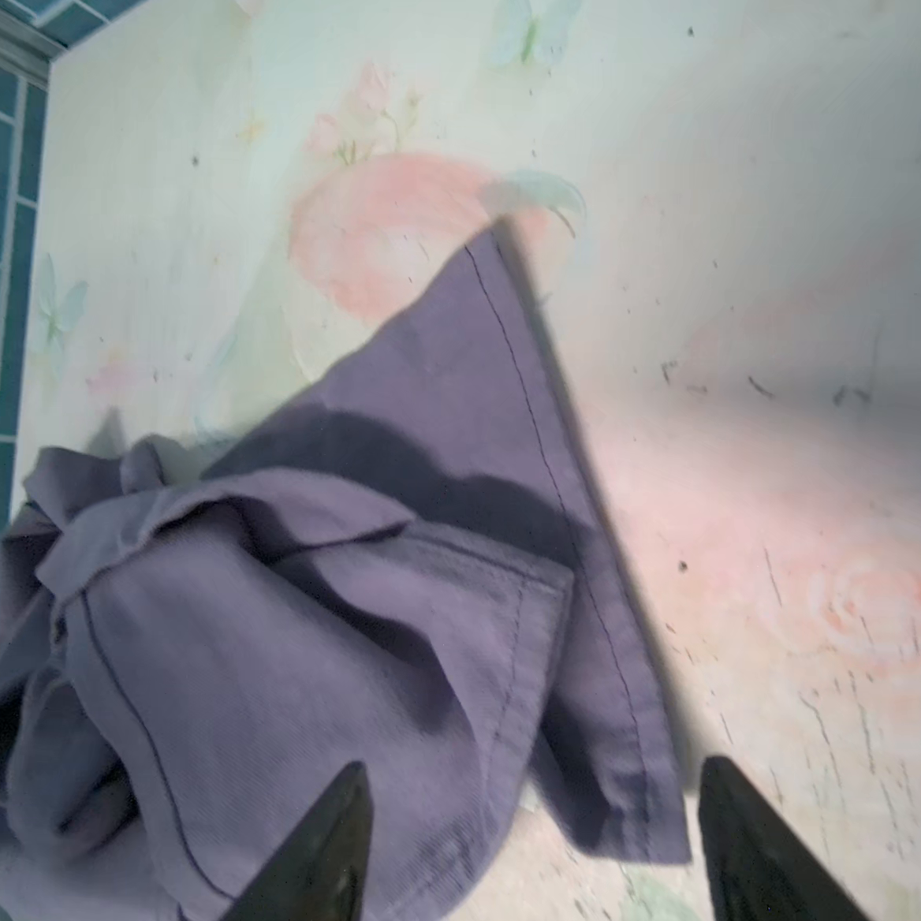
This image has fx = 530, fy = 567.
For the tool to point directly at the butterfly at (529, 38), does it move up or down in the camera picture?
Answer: up
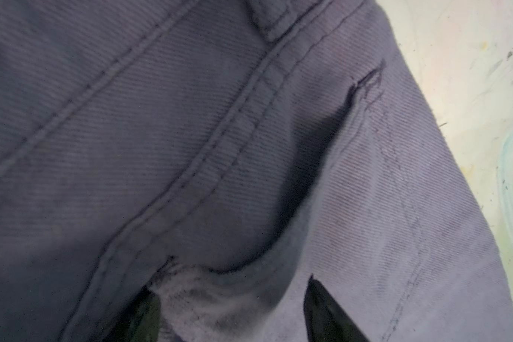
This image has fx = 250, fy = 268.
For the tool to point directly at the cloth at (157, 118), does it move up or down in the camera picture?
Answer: up
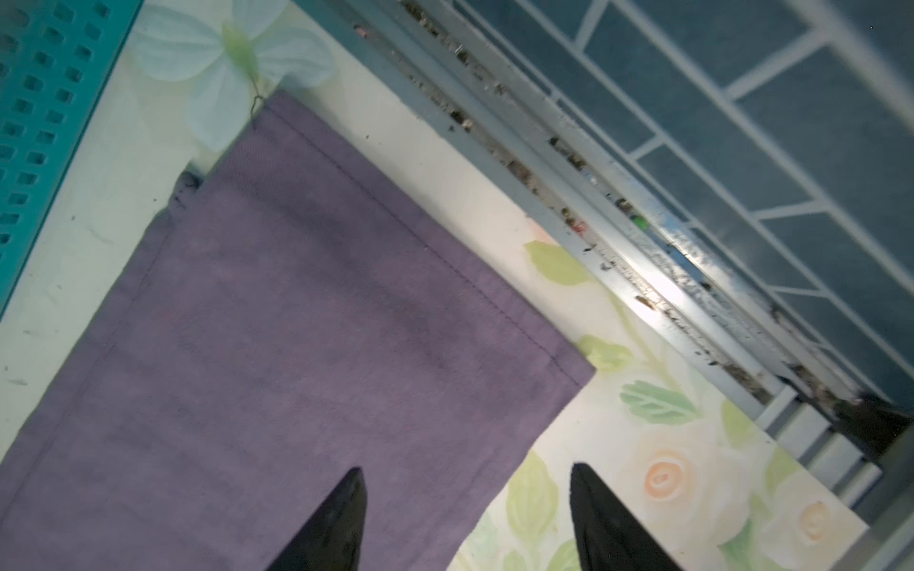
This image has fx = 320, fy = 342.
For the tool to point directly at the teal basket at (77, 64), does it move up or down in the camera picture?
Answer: up
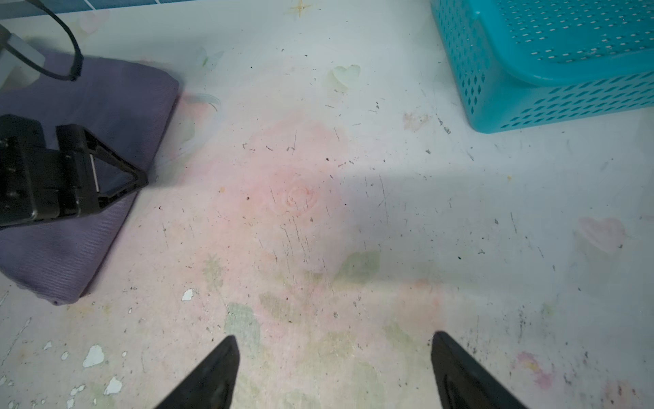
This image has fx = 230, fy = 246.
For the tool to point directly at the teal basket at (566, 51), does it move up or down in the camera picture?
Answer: up
